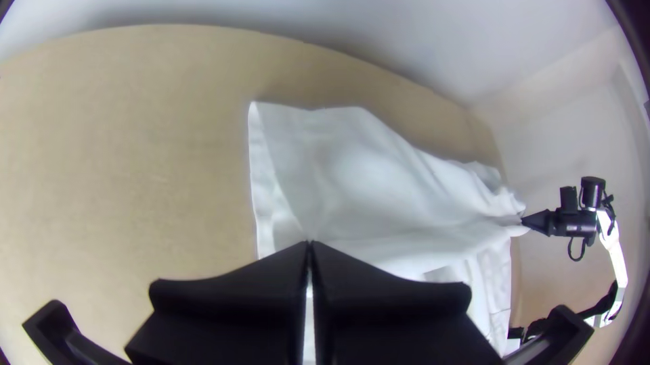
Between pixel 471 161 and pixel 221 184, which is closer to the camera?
pixel 221 184

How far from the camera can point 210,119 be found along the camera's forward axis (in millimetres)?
168

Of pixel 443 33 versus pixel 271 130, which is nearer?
pixel 271 130

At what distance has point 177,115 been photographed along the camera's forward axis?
155 mm

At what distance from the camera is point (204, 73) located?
0.576 feet

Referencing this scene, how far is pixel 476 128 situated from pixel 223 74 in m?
0.64

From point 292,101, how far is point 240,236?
0.438ft

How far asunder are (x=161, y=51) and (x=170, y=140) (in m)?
0.10

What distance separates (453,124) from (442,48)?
0.758 ft

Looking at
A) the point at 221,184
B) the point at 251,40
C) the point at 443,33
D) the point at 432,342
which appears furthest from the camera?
the point at 443,33

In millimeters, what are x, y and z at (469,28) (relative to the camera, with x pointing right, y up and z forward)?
(403, 397, 375)

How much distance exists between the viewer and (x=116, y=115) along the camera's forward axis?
12.9 cm

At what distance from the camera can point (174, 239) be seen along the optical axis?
0.13 metres

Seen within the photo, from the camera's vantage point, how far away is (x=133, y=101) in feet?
0.45

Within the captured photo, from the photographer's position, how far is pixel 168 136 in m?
0.15

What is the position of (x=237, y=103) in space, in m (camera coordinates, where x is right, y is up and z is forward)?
(-0.060, 0.071, 0.184)

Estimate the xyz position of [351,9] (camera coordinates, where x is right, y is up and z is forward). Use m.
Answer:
(0.084, 0.347, 0.352)

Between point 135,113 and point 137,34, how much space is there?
0.10 meters

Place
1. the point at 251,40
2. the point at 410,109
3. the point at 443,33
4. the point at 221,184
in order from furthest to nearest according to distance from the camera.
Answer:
1. the point at 443,33
2. the point at 410,109
3. the point at 251,40
4. the point at 221,184

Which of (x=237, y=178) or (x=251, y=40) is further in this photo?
(x=251, y=40)

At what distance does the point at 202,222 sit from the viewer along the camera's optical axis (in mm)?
146

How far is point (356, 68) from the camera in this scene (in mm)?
285

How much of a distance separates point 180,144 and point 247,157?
0.05m
